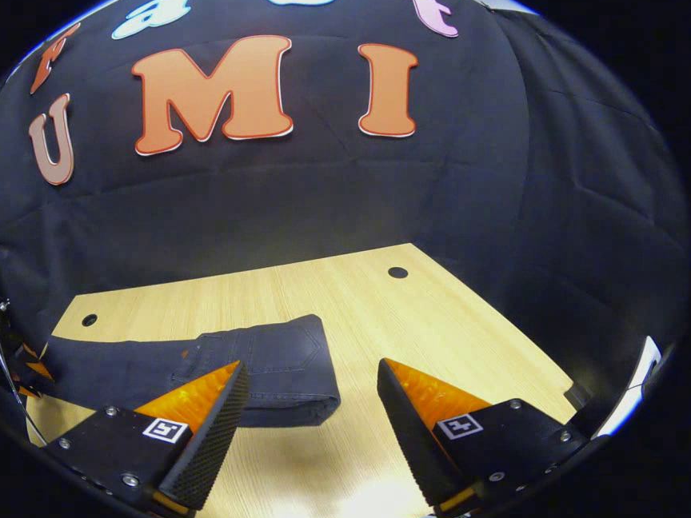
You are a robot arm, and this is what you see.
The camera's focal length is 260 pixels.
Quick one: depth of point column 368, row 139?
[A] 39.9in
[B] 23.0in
B
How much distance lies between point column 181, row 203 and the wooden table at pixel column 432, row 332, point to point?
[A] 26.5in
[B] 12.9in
A
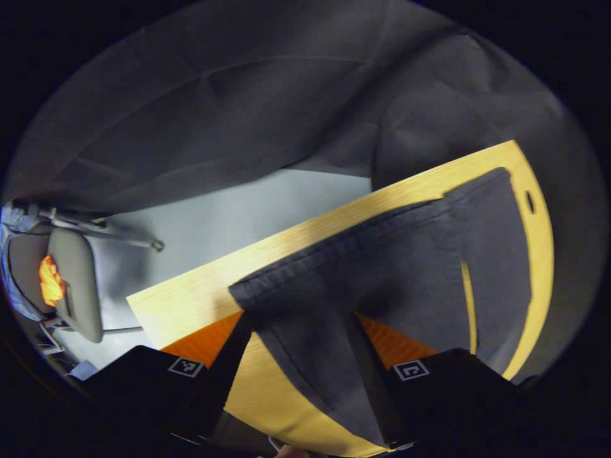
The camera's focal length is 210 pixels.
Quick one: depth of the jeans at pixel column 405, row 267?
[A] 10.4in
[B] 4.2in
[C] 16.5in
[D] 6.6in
D
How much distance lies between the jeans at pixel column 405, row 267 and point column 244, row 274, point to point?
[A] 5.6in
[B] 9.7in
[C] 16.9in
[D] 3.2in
A
